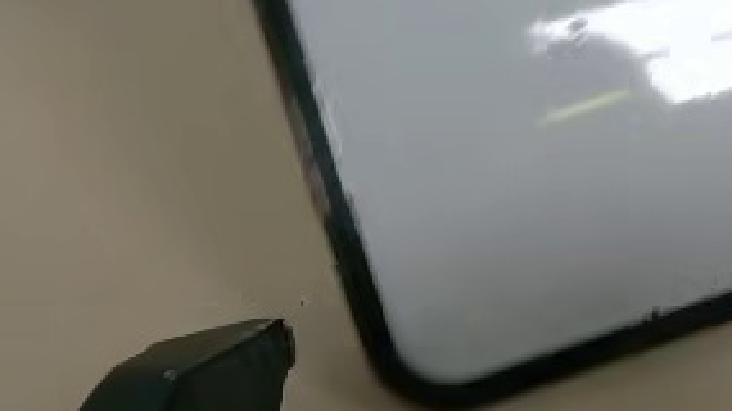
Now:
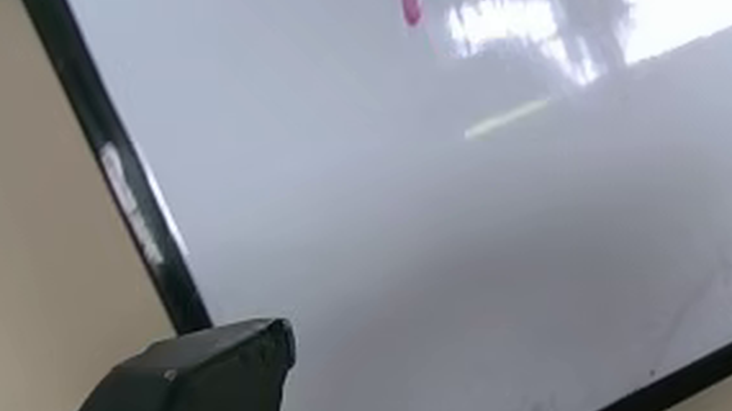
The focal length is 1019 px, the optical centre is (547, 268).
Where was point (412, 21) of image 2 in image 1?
out of view
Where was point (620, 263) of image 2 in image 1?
[718, 173]
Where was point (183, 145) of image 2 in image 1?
[335, 7]
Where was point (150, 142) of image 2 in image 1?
[305, 1]
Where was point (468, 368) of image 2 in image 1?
[569, 250]
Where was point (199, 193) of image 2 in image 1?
[344, 54]
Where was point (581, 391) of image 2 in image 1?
[670, 287]
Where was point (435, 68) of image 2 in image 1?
out of view
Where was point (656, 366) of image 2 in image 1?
out of view
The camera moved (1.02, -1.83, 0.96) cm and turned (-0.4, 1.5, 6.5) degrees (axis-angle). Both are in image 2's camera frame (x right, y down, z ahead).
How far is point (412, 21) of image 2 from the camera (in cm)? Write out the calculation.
In image 1: out of view, so can't triangulate
Estimated depth ≈ 14.5 cm
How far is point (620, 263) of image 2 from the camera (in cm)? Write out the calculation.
In image 1: (718, 173)
Lens distortion: small
Corrected for the turn = (718, 173) rotated by (0.4, -1.5, -6.5) degrees = (679, 149)
Disparity in y = 149 - 263 = -114 px
Pixels from centre = 149 - 268 = -119 px
Depth = (focal length × move down - pixels from centre × move ahead) / disparity = (1019 × (-1.83) - (-119) × 0.96) / (-114) = (-1864.77 - (-114.24)) / (-114) = -1750.53 / (-114) = 15.4 cm
